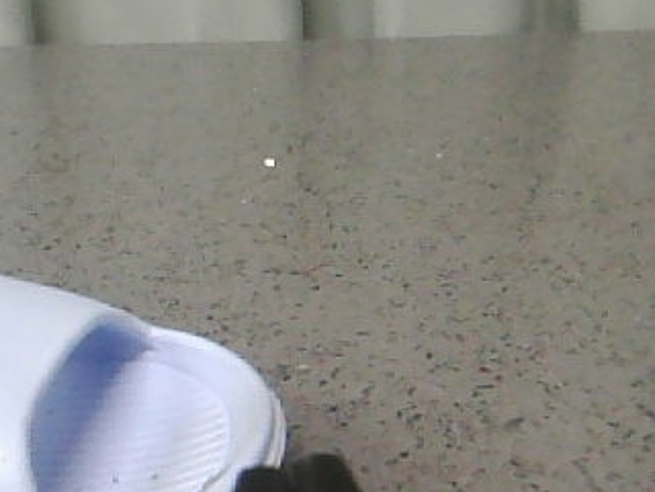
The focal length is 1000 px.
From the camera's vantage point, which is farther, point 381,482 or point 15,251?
point 15,251

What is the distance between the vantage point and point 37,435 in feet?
0.664

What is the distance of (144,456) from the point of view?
0.226 metres

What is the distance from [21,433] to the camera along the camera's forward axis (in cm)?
19.1

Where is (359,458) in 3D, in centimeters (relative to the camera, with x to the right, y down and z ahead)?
(0.8, 5.3, 24.8)

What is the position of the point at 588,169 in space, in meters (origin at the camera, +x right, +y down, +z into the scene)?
(0.107, -0.031, 0.418)

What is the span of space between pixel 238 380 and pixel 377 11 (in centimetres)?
42.2

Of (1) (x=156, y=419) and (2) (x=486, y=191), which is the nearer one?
(1) (x=156, y=419)

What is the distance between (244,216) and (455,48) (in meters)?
0.253

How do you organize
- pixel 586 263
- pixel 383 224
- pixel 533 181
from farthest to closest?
pixel 533 181 > pixel 383 224 > pixel 586 263

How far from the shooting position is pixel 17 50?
0.609 metres

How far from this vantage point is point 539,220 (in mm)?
373

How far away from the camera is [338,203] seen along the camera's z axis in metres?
0.391

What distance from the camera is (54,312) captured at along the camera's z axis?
0.229 meters

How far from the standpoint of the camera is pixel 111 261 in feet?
1.151

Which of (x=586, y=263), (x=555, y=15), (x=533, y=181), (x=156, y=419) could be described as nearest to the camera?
(x=156, y=419)

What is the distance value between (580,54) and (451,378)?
33.8 centimetres

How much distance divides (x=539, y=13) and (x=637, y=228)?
284mm

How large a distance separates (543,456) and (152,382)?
9.8cm

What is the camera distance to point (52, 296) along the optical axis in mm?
238

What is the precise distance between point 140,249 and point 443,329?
119 millimetres

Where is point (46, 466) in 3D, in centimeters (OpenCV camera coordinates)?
(-6.1, 4.7, 21.4)

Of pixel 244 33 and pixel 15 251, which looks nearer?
pixel 15 251
